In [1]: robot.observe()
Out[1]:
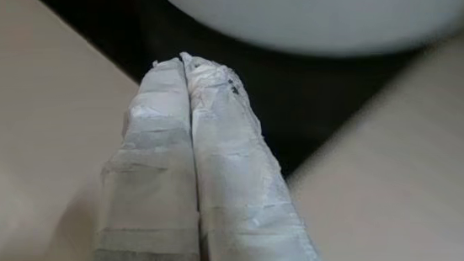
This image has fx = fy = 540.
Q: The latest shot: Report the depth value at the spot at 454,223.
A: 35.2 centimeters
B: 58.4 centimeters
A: A
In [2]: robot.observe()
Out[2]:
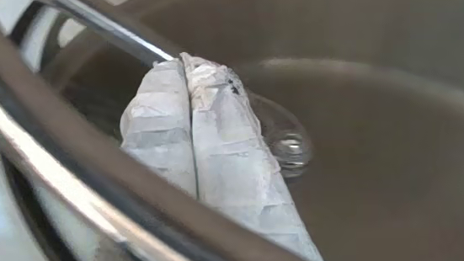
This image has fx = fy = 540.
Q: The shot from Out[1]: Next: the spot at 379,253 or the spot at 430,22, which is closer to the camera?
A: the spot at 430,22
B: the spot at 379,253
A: B
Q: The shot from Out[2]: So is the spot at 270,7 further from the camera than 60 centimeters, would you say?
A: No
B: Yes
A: A
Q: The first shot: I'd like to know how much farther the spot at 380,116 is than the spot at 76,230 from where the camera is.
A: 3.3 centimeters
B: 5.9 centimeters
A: B
